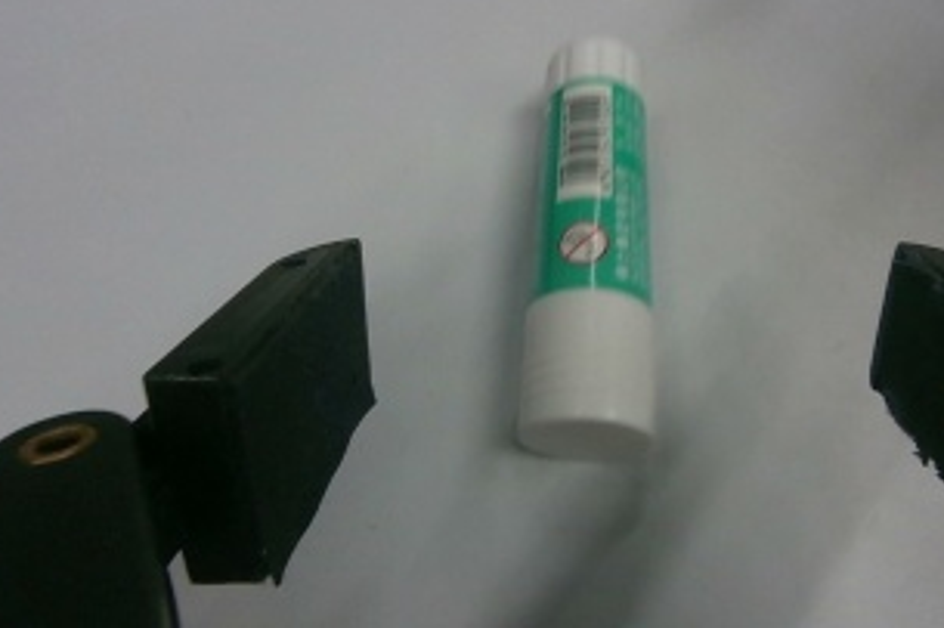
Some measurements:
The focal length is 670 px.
Question: How far away from the viewer does the glue stick sit?
[a] 0.069m
[b] 0.118m
[c] 0.040m
[d] 0.023m
Answer: [b]

Question: How much is the width of the glue stick?
Answer: 0.022m

